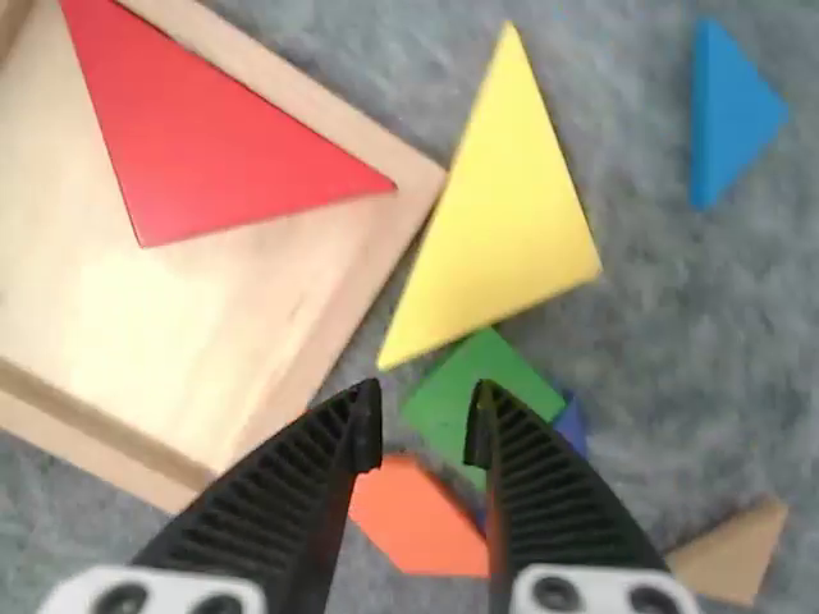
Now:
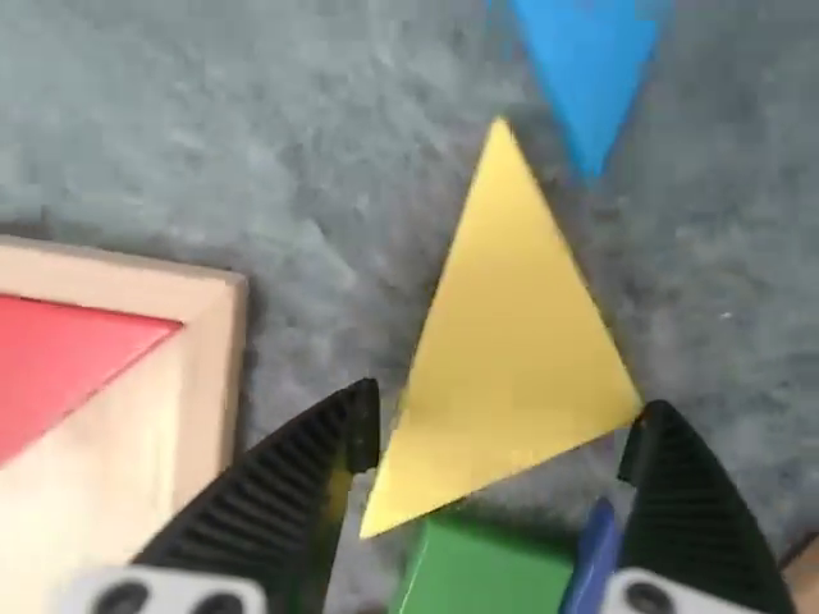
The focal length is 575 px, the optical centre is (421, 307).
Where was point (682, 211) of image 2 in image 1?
[753, 258]
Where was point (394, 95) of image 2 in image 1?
[600, 86]
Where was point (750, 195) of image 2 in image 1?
[799, 266]
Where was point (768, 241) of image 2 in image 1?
[797, 303]
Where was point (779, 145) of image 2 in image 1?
out of view
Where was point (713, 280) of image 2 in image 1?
[753, 315]
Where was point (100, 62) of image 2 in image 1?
out of view
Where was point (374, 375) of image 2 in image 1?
hidden
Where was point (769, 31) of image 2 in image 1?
out of view
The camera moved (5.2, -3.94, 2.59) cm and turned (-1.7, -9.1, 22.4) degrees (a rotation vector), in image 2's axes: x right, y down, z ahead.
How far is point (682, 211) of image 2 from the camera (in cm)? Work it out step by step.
Same point in image 1: (753, 258)
Lens distortion: small
With the camera's turn undone = (753, 258) rotated by (1.7, 9.1, -22.4) degrees = (834, 78)
Shift in x = 834 - 682 = 152 px
Pixels from centre = 834 - 421 = 413 px
Depth = (focal length · move right - pixels from centre · move ahead) / shift = (575 · 5.2 - 413 · 2.59) / 152 = (2990 - 1069.67) / 152 = 1920.33 / 152 = 12.6 cm
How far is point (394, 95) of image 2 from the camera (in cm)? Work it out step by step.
Same point in image 1: (600, 86)
Lens distortion: small
With the camera's turn undone = (600, 86) rotated by (1.7, 9.1, -22.4) degrees = (596, -19)
Shift in x = 596 - 394 = 202 px
Pixels from centre = 596 - 421 = 175 px
Depth = (focal length · move right - pixels from centre · move ahead) / shift = (575 · 5.2 - 175 · 2.59) / 202 = (2990 - 453.25) / 202 = 2536.75 / 202 = 12.6 cm
